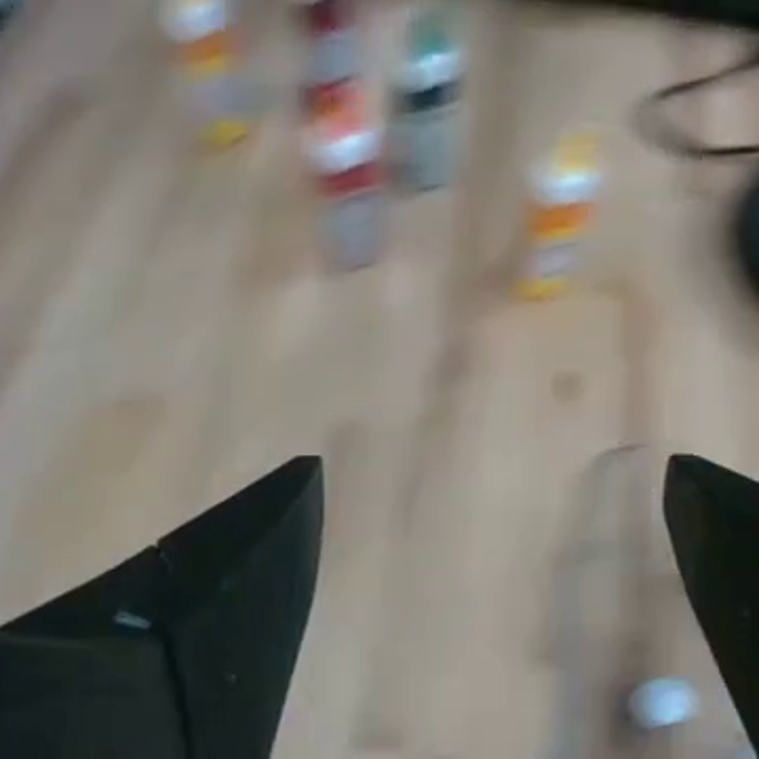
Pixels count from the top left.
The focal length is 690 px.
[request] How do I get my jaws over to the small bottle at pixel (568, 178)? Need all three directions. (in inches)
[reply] Right by 2.0 inches, up by 1.1 inches, forward by 10.2 inches.
